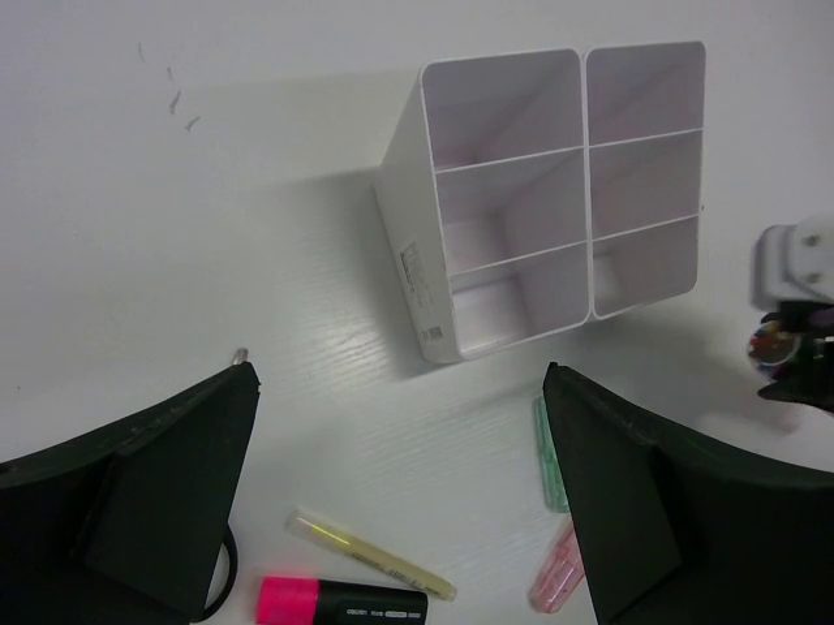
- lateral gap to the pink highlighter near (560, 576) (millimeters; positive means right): 105
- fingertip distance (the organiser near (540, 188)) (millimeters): 226
